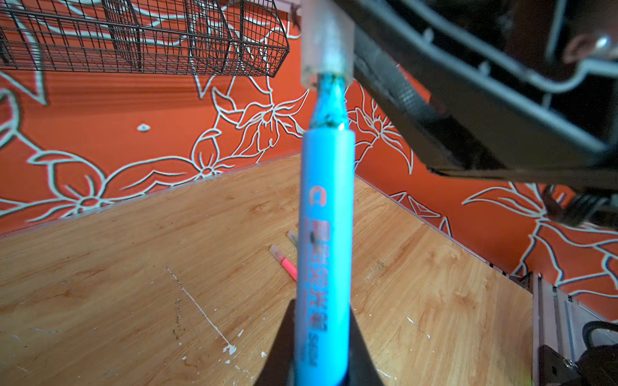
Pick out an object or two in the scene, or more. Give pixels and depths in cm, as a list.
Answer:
- stubby translucent greyish plastic cap [327, 40]: 5.8 cm
- thin blue marker pen [326, 234]: 5.5 cm

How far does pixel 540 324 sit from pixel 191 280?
677mm

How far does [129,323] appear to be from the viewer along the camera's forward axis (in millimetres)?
299

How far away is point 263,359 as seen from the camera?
0.299 m

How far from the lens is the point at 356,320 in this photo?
36.7 centimetres

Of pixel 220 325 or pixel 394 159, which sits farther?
pixel 394 159

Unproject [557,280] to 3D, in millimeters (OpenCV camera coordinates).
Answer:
(597, 220, 532)

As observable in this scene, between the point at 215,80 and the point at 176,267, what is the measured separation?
378 mm

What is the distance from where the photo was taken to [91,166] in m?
0.413

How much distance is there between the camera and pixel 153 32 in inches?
14.77

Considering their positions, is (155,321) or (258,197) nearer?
(155,321)

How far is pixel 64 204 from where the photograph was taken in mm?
410

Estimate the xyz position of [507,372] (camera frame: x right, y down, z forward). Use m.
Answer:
(0.313, 0.285, 0.351)

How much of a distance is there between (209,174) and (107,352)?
1.317 feet

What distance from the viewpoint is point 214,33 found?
0.443 meters

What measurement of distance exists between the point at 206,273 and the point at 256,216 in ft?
0.517

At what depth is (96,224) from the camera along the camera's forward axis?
1.316 ft

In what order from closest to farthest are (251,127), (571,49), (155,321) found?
(571,49), (155,321), (251,127)
